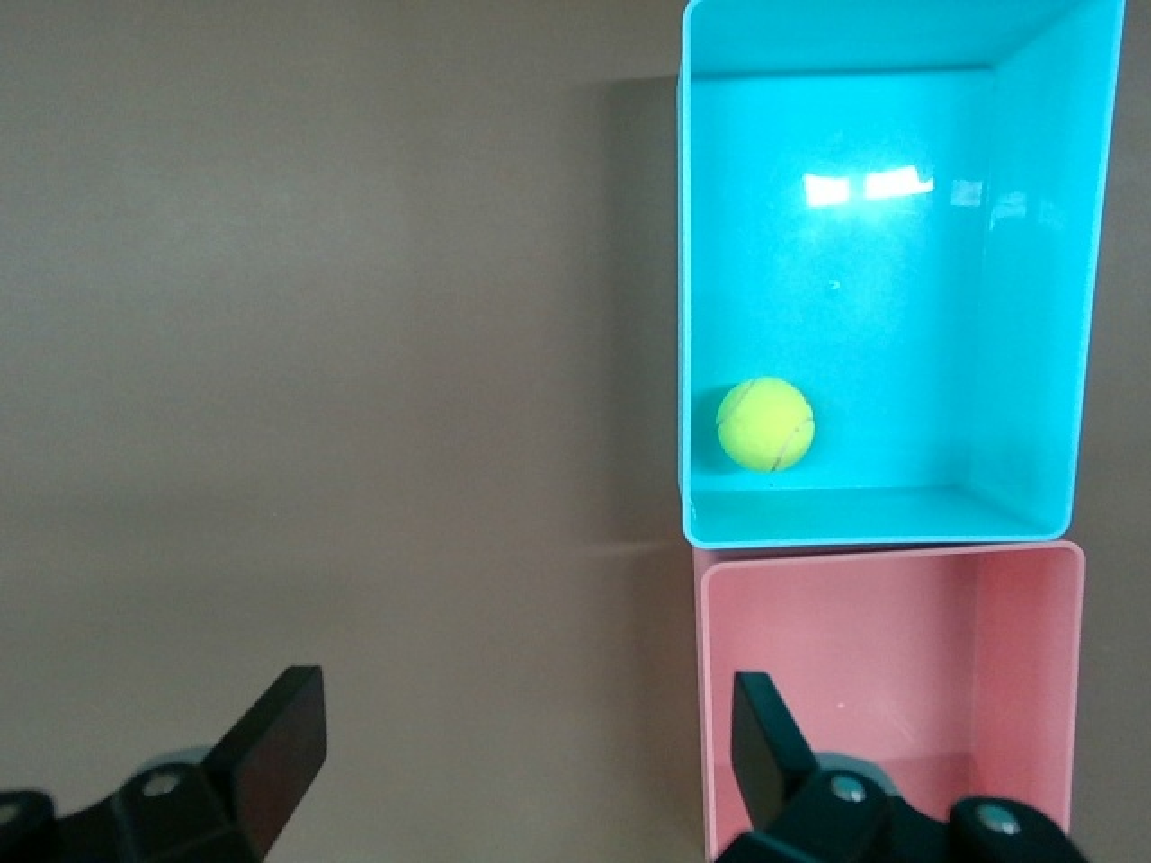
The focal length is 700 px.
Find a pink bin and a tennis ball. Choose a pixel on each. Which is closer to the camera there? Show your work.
Pink bin: at (925, 664), depth ~ 53.8 cm
Tennis ball: at (765, 423), depth ~ 46.1 cm
Compare the depths: 46.1 < 53.8
Closer to the camera: tennis ball
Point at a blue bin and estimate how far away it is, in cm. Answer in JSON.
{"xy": [892, 160], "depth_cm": 48.5}
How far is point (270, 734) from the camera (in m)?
0.123
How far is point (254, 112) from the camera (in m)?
0.486
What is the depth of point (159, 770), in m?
0.109
